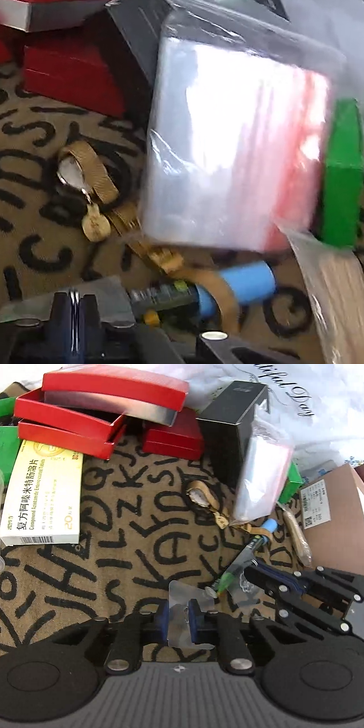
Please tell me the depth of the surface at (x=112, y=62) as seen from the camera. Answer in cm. 21.2 cm
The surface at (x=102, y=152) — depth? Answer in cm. 23.8 cm
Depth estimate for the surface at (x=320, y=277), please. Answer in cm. 18.3 cm
